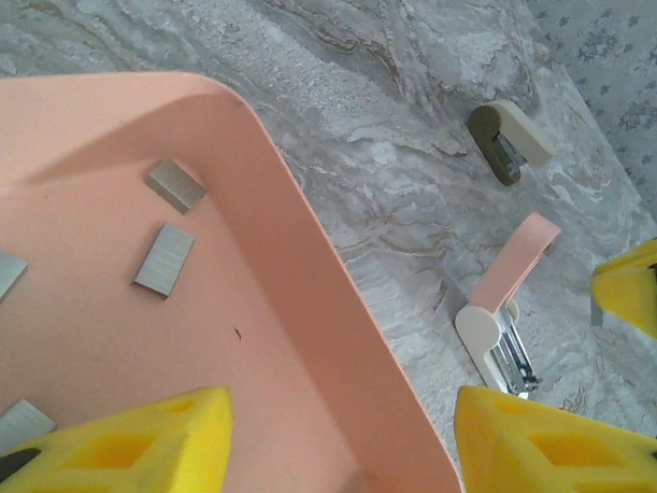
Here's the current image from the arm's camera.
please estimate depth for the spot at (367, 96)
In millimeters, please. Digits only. 273
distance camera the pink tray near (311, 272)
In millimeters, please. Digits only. 155
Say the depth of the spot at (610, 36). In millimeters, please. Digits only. 564
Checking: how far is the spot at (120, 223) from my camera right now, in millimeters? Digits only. 152
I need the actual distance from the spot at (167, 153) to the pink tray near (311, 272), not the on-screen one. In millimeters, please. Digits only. 74
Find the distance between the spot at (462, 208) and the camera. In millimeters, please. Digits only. 288
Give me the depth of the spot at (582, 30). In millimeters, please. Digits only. 583
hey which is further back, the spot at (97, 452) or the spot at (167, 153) spot at (167, 153)
